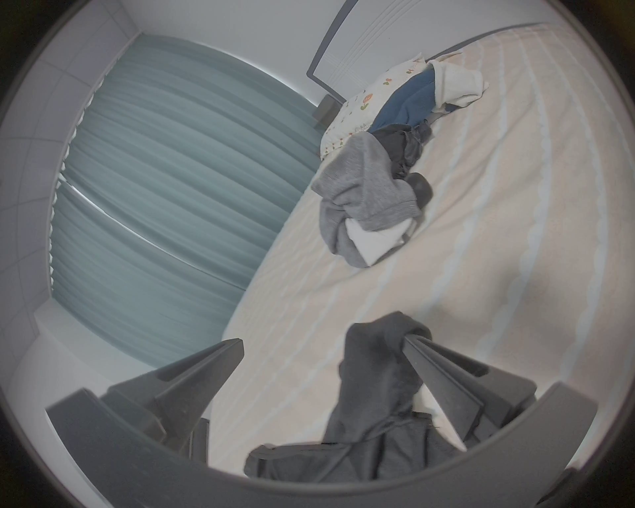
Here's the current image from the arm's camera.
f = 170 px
From where the picture was taken, the spot at (329, 382) is about 0.217 m away.
From where the picture was taken, the spot at (415, 295) is about 0.183 m away.
From where the picture was taken, the spot at (220, 125) is about 1.016 m away.
From where the picture was taken, the spot at (387, 185) is about 0.209 m away.
From where the picture was taken, the spot at (322, 294) is about 0.343 m away.
From where the picture was taken, the spot at (351, 318) is about 0.249 m away.
The distance between the lens and the spot at (407, 262) is 0.212 m.
